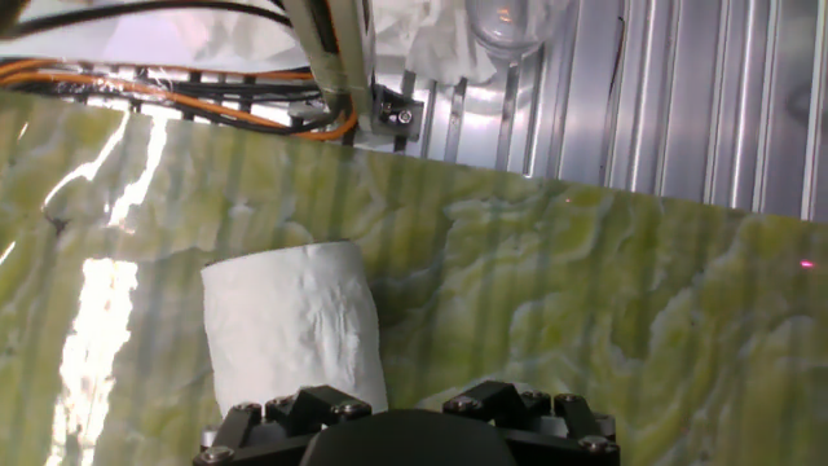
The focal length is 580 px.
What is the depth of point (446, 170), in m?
0.44
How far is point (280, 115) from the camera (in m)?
0.44
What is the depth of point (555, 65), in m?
0.45
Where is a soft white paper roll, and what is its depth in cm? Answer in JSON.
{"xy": [291, 325], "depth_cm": 31.9}
